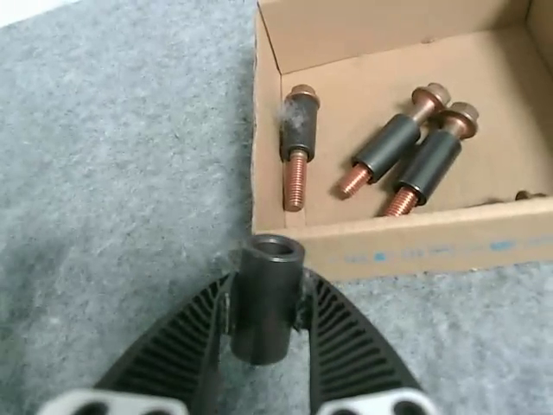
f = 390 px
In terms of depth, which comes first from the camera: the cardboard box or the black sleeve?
the black sleeve
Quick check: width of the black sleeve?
22mm
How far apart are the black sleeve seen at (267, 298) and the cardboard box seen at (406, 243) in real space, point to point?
57mm
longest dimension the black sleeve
40mm
